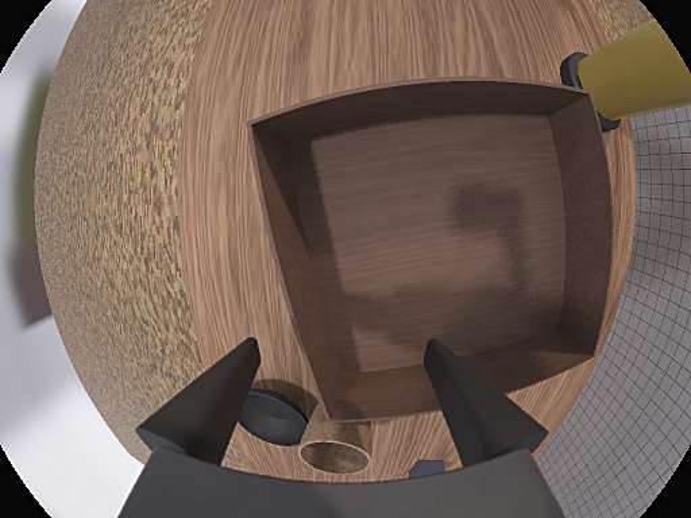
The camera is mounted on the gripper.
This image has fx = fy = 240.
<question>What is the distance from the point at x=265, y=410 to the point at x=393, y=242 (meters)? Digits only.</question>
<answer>0.245</answer>
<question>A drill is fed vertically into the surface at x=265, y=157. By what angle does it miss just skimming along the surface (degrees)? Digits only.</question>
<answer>0</answer>
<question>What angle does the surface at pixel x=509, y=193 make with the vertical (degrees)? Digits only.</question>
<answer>90</answer>
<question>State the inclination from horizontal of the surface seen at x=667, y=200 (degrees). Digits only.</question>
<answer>90</answer>
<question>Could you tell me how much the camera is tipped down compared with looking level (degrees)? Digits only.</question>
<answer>75</answer>
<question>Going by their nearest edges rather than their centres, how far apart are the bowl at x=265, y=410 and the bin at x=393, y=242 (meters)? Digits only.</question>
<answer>0.049</answer>
